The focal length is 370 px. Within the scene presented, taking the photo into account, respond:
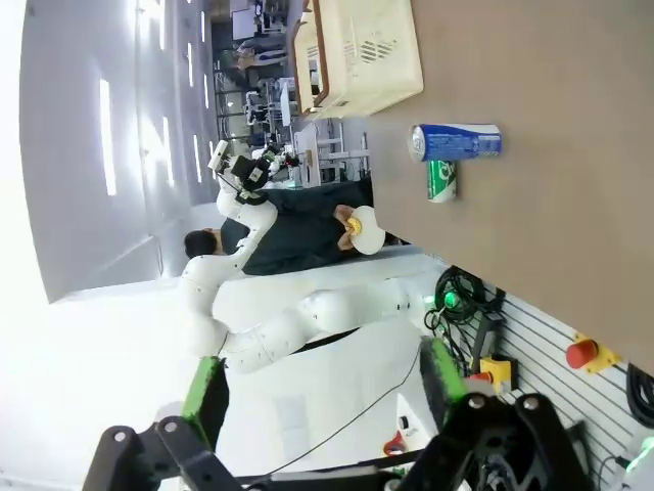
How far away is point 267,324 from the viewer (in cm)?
91.3

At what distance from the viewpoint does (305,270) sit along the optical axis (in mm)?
1854

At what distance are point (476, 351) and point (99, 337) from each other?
1957mm

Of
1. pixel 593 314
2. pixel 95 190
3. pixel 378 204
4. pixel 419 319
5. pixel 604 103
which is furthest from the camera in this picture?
pixel 95 190

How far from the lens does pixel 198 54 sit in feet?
18.089

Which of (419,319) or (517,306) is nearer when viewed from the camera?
(517,306)

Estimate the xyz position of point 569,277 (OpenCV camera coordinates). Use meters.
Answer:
(0.300, 0.030, 0.388)

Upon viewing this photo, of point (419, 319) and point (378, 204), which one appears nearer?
point (419, 319)

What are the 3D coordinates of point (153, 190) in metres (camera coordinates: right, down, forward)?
(-2.000, -0.719, 3.923)

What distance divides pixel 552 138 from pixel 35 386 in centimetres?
283.7

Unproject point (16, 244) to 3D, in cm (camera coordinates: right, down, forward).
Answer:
(-188.6, -4.9, 168.7)

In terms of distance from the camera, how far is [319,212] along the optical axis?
1916mm

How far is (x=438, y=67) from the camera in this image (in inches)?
23.71

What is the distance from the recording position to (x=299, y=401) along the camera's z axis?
191.8 cm

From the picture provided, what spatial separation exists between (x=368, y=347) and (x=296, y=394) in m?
0.469

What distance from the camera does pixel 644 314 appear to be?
273 mm

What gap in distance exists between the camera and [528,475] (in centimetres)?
7.7

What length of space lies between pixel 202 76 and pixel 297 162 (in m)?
4.058

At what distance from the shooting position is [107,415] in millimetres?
1888

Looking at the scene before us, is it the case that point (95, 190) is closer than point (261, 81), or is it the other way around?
point (95, 190)

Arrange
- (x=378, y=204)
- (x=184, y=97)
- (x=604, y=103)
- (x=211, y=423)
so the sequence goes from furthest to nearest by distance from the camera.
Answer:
1. (x=184, y=97)
2. (x=378, y=204)
3. (x=604, y=103)
4. (x=211, y=423)

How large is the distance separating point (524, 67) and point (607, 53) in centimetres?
14.2

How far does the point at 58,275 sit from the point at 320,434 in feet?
6.478
